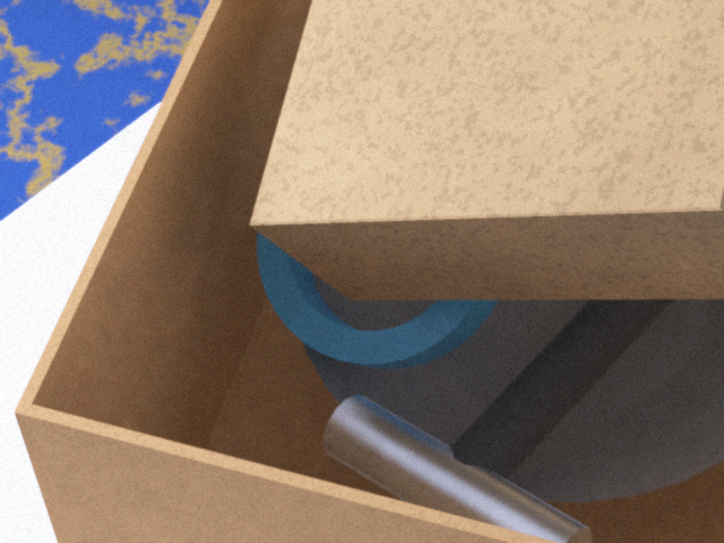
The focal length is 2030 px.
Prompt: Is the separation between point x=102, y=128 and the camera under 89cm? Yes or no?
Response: No

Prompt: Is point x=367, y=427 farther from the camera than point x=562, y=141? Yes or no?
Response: Yes

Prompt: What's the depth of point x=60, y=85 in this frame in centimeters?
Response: 221.4cm

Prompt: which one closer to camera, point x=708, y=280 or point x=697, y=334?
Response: Point x=708, y=280

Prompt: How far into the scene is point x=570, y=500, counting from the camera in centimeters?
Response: 80.6cm

